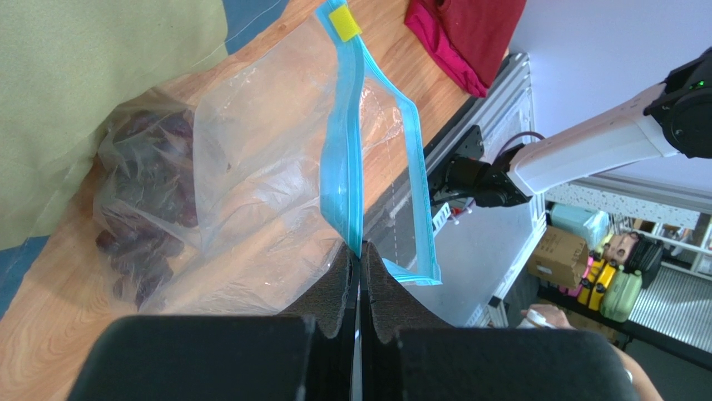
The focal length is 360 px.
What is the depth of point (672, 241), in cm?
337.2
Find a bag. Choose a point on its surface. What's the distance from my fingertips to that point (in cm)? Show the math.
Where the fingertips would meet: pixel (359, 250), depth ≈ 14.9 cm
Bag: pixel (624, 290), depth ≈ 339.3 cm
Ahead = object depth − fingertip depth = 339.3 − 14.9 = 324.4 cm
Right of the fingertips ≈ 250.0 cm
Down from the fingertips ≈ 80.0 cm
Total distance = √(ahead² + right² + down²) = √(324.4² + 250.0² + 80.0²) = 417.3 cm
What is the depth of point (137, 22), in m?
0.184
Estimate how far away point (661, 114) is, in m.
0.323
